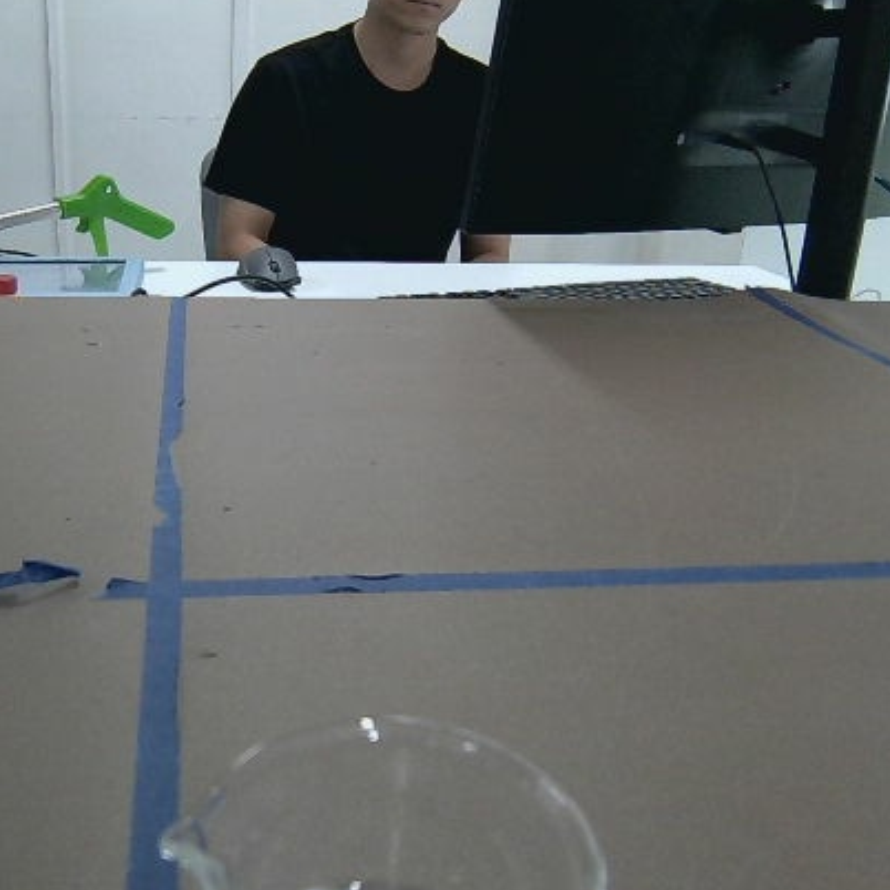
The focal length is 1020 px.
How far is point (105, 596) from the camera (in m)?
0.305
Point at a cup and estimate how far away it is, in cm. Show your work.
Pixel: (388, 875)
Edges: (164, 855), (603, 855)
Apparent size = 603 − 164 = 439 px
Physical size ≈ 8.9 cm
Depth = focal length × physical size / apparent size = 1020 × 8.9 / 439 = 20.7 cm
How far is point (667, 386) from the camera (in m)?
0.529
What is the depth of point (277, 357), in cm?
55.3
